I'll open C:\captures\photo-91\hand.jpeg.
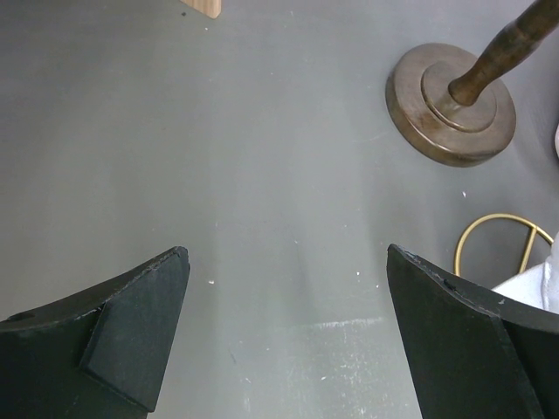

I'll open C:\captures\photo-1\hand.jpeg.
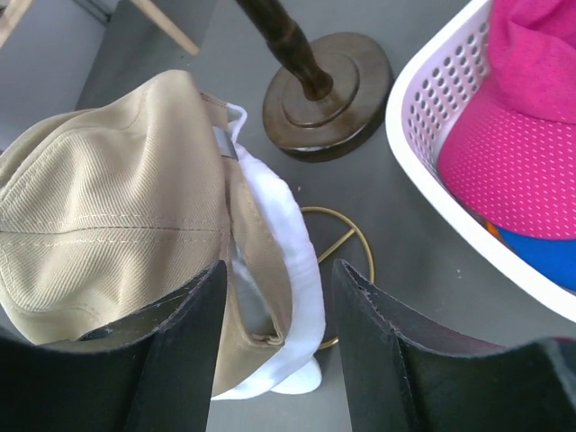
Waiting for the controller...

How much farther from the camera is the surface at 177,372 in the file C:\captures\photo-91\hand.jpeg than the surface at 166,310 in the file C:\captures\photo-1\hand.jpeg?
0.165m.
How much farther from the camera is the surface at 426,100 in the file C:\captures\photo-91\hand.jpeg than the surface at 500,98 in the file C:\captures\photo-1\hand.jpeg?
0.129m.
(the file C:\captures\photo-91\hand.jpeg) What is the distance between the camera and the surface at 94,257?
0.270m.
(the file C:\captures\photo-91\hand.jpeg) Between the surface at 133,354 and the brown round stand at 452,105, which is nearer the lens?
The surface at 133,354.
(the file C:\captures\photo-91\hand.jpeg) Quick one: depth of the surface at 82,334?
0.074m.
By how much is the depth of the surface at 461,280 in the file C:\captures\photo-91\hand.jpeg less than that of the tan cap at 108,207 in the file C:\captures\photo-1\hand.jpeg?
0.043m.
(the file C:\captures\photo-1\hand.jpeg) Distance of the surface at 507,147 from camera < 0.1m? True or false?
False.
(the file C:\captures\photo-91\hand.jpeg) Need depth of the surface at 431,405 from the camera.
0.102m.
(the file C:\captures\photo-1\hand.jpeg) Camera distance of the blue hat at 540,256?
0.218m.
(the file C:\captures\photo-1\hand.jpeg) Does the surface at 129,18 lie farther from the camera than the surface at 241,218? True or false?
True.
